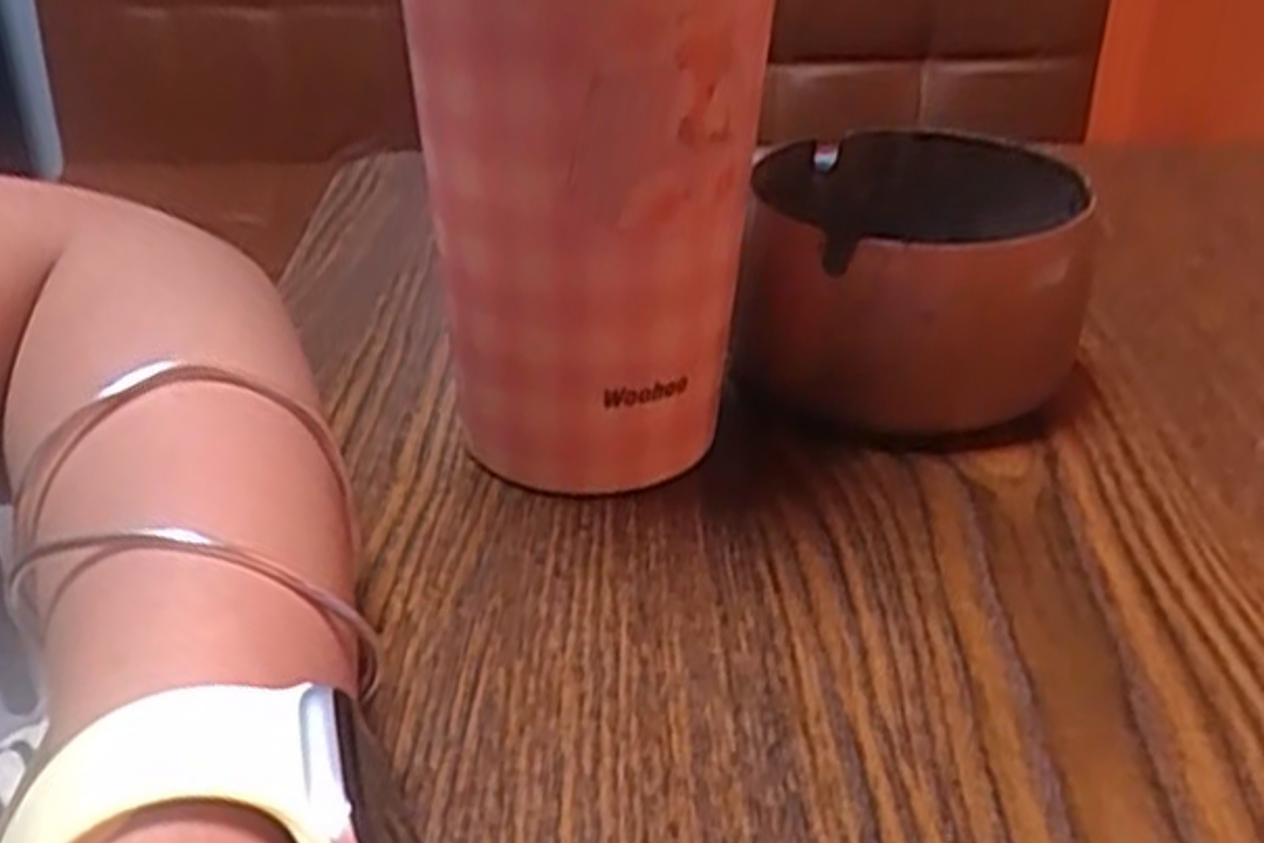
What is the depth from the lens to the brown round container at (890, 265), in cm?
34.5
